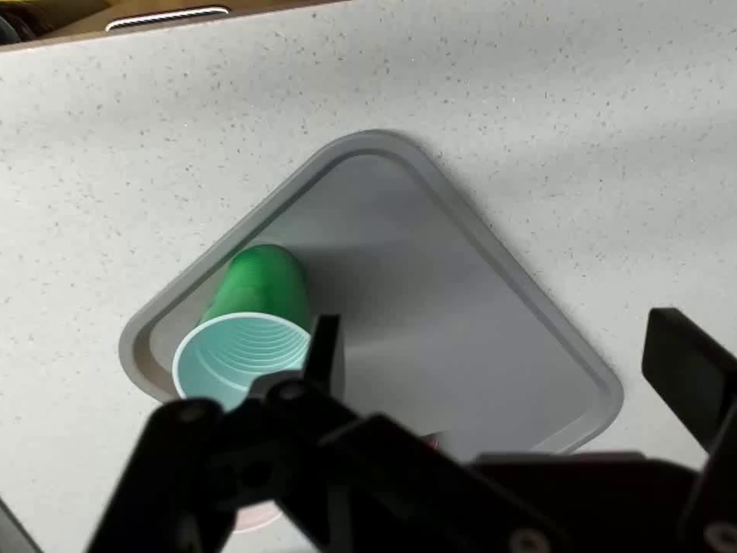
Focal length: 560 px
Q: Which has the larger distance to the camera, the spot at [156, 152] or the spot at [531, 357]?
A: The spot at [531, 357]
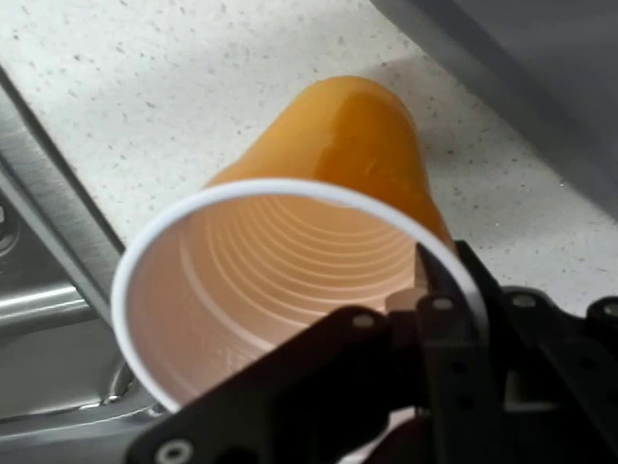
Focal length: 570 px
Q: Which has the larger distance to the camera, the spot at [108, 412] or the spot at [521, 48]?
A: The spot at [108, 412]
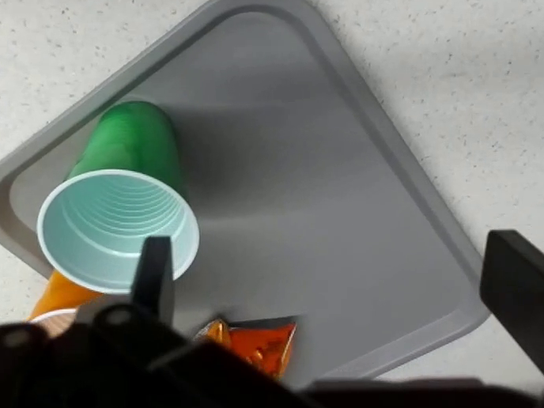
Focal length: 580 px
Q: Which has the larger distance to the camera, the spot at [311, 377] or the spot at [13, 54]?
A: The spot at [311, 377]
